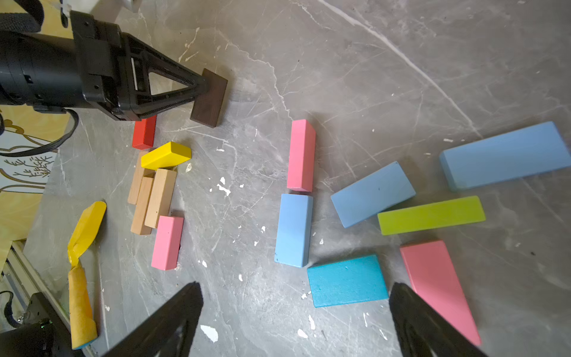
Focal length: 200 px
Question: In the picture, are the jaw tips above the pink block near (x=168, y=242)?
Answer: no

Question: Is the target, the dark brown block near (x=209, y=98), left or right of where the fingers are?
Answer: left

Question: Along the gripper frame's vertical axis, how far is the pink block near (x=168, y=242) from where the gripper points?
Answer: 8.8 cm down

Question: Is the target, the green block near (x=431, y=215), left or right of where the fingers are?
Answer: right

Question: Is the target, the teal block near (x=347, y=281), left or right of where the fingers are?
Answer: right

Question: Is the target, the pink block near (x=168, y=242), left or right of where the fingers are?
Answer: left

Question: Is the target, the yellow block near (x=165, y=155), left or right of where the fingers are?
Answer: left

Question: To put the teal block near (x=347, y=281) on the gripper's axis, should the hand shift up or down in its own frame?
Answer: down

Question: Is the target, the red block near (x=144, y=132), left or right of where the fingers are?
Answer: left

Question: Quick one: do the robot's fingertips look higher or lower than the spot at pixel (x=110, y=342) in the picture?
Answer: higher

